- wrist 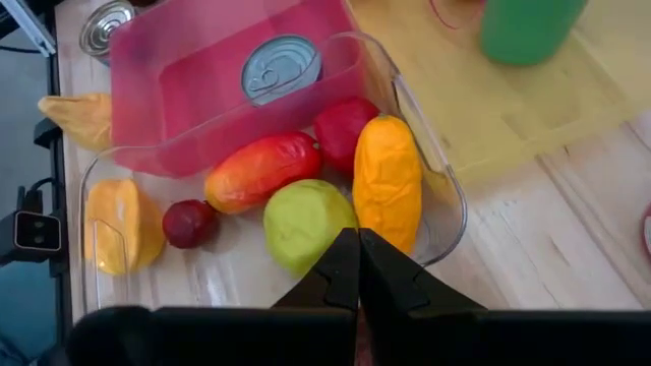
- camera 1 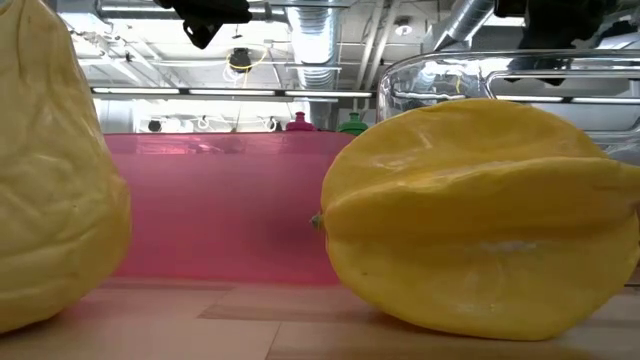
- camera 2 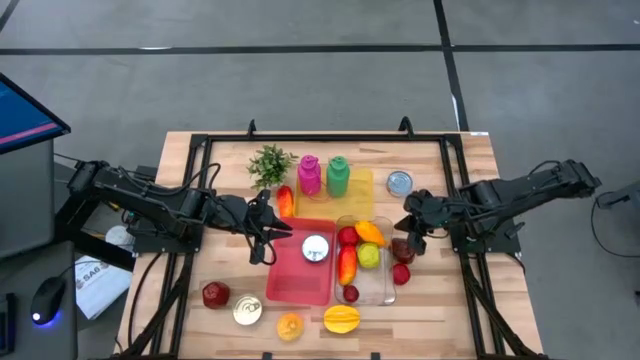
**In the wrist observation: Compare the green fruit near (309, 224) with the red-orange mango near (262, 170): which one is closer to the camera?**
the green fruit

